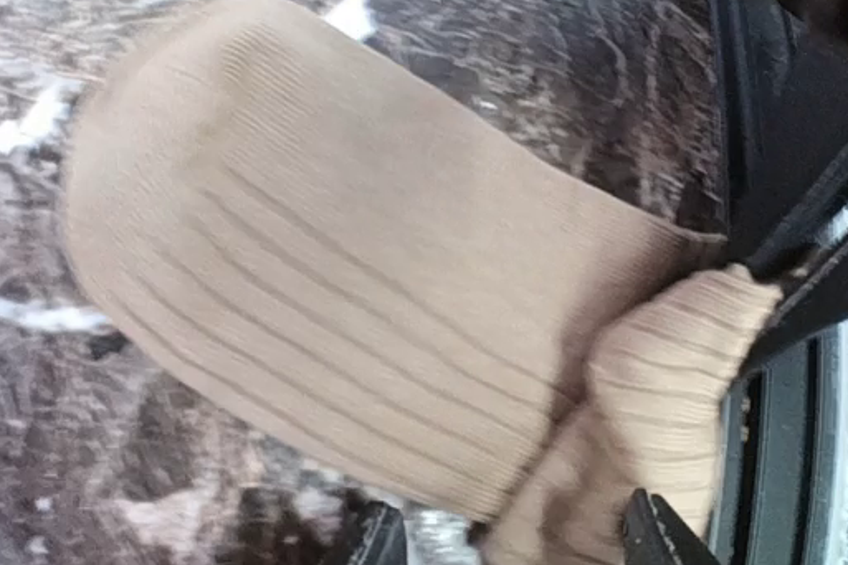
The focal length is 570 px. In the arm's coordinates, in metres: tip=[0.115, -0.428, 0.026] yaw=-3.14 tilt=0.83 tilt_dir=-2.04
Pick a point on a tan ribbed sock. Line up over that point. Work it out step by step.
Tan ribbed sock: pixel (341, 256)
Going straight down, the gripper lands at: (496, 517)
Gap right in the image ≈ -0.031 m
Gap up in the image ≈ 0.050 m
Image right, in the arm's axes = (cos(yaw), sin(yaw)) = (cos(-3.14), sin(-3.14)) = (-1.000, -0.002)
Image up, in the arm's axes = (-sin(yaw), cos(yaw)) = (0.002, -1.000)
Move = gap right · image right + gap up · image up = -0.031 · (-1.000, -0.002) + 0.050 · (0.002, -1.000) = (0.031, -0.050) m
Goal = tip + move = (0.115, -0.428) + (0.031, -0.050) = (0.146, -0.478) m
Length of the move = √(0.031² + (-0.050)²) = 0.059 m
Lined up before moving (within 0.02 m)? 0.059 ≥ 0.02, so no
